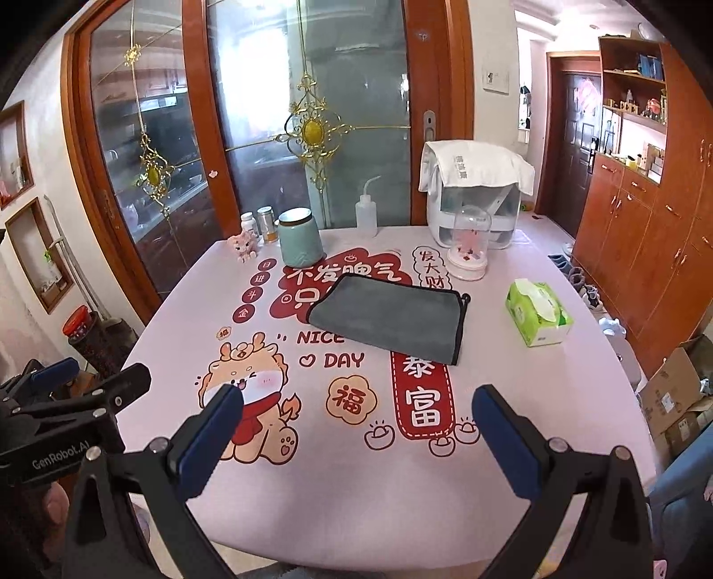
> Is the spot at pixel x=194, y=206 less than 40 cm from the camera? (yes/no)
no
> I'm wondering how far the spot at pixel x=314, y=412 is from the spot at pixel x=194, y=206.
around 94.9 cm
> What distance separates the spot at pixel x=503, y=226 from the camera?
around 66.7 cm
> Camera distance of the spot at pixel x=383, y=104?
around 64.5 cm
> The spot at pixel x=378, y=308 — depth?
around 56.3 cm
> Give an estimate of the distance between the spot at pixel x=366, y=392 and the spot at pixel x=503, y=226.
around 59.1 cm
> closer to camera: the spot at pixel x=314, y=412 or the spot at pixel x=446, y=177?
the spot at pixel x=314, y=412
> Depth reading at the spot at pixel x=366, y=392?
around 42.9 cm
